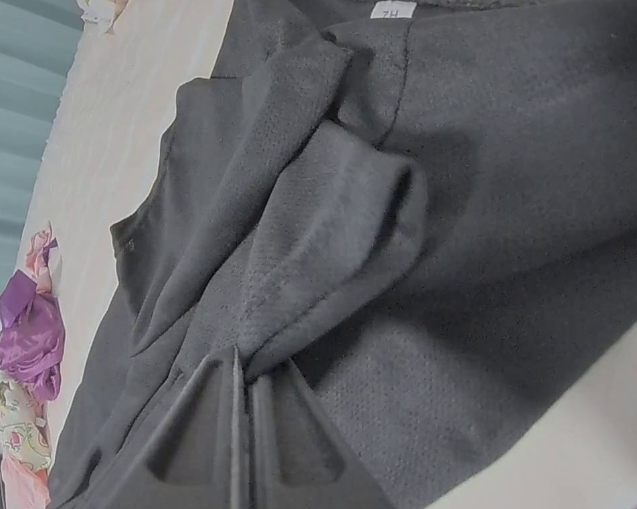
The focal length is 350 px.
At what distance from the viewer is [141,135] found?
10.57 inches

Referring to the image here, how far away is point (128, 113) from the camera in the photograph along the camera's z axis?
30.2 centimetres

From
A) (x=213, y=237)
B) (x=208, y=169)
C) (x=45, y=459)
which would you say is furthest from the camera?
(x=45, y=459)

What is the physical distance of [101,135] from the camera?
36.6 cm

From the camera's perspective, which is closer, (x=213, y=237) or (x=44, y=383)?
(x=213, y=237)

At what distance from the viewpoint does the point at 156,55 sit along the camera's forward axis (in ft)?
0.890

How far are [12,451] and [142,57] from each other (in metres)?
0.633

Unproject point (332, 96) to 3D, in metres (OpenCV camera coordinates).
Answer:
(0.006, -0.052, 0.109)

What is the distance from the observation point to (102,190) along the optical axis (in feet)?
1.088

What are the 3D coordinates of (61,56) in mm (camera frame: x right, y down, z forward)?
(-1046, -788, 1008)

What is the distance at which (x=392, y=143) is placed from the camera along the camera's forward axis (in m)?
0.108

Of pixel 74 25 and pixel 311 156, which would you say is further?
pixel 74 25

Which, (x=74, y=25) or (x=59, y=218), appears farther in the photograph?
(x=74, y=25)

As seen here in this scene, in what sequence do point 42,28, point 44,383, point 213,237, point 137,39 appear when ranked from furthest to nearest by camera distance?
point 42,28
point 44,383
point 137,39
point 213,237

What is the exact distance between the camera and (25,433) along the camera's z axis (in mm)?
409

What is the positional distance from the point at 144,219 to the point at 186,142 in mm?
58

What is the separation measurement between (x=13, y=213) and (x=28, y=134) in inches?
16.71

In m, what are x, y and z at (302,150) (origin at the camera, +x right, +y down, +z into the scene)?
(-0.005, -0.035, 0.113)

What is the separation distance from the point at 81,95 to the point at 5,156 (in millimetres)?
1046

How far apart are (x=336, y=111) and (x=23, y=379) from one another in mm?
551

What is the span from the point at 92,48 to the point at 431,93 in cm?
78.7

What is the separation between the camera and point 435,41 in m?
0.099

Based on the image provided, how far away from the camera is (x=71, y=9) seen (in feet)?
3.016
